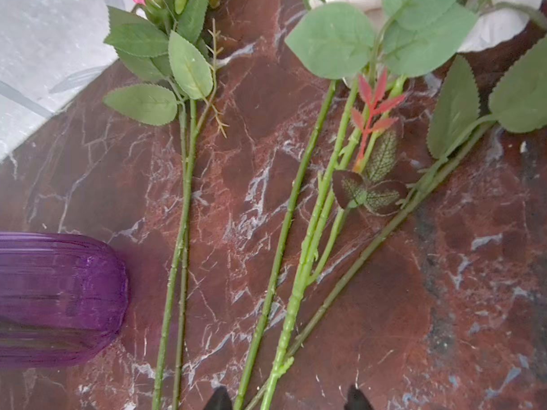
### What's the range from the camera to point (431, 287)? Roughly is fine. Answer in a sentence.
Along the camera's viewing axis, point (431, 287) is 158 mm out.

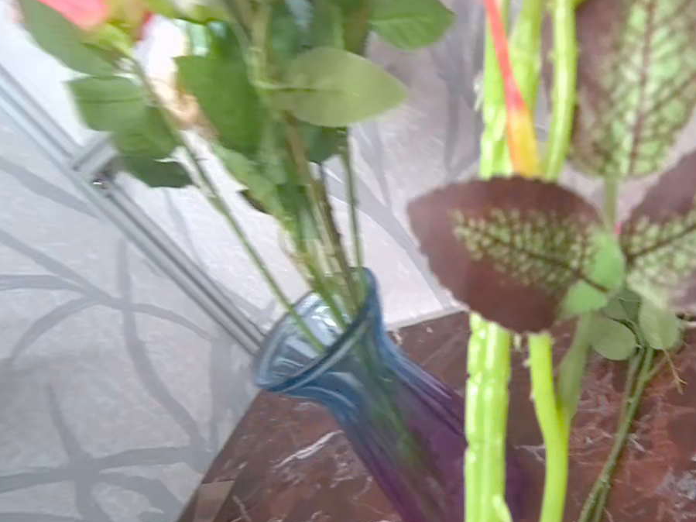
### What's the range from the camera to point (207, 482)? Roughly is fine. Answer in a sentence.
Along the camera's viewing axis, point (207, 482) is 801 mm out.

